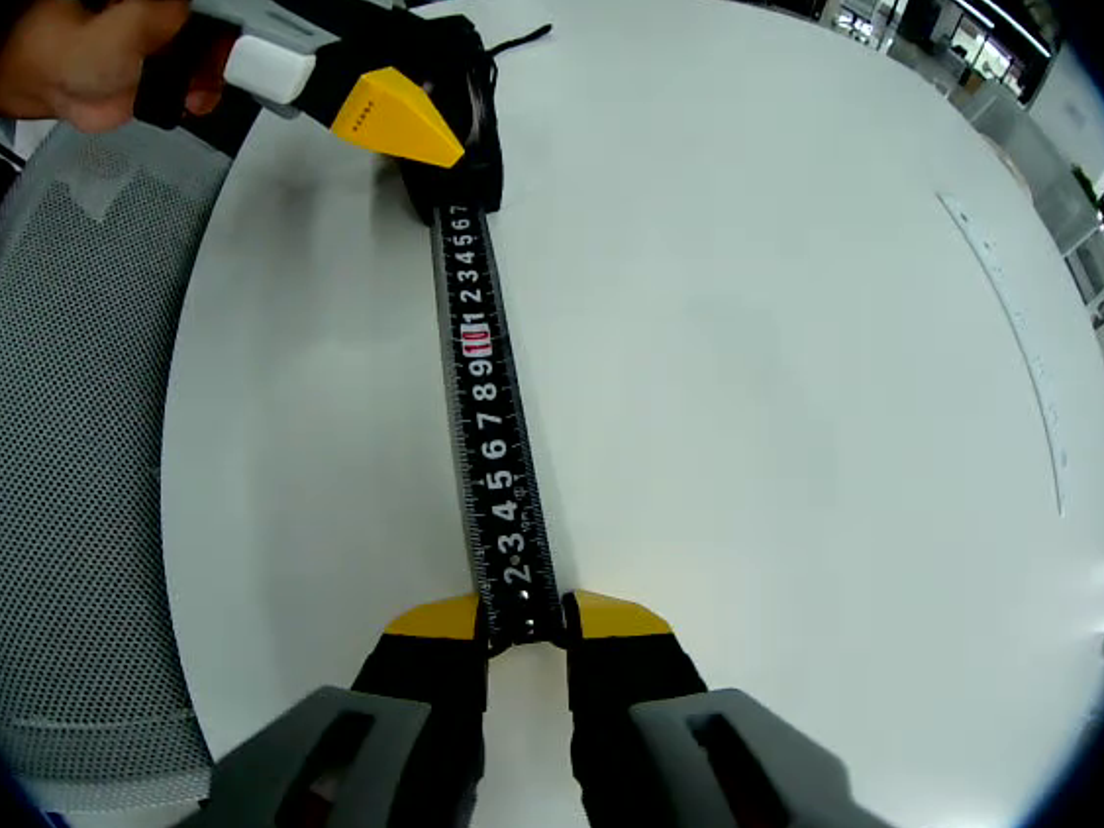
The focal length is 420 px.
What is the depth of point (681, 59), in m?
0.241
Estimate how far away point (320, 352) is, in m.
0.161
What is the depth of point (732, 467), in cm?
13.7
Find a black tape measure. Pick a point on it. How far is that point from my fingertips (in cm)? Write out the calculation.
Where the fingertips would meet: pixel (544, 589), depth ≈ 12.5 cm
Black tape measure: pixel (501, 507), depth ≈ 12.2 cm
Ahead = object depth - fingertip depth = 12.2 - 12.5 = -0.3 cm
Right of the fingertips ≈ -1.3 cm
Down from the fingertips ≈ -2.9 cm
Distance = sqrt(ahead^2 + right^2 + down^2) = sqrt((-0.3)^2 + (-1.3)^2 + (-2.9)^2) = 3.2 cm
